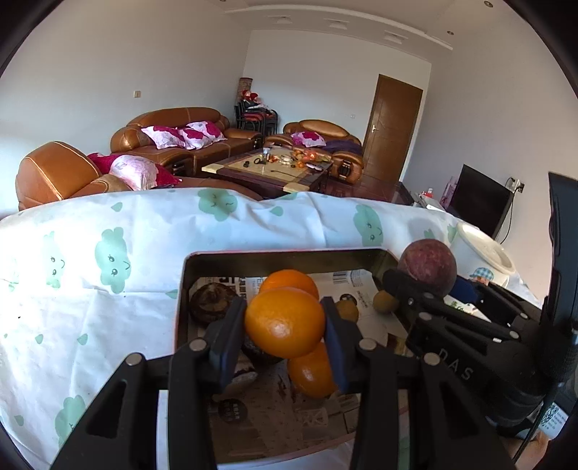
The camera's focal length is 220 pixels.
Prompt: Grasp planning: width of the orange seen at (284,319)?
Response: Close to 3.8 cm.

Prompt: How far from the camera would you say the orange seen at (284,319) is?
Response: Somewhere near 9.4 cm.

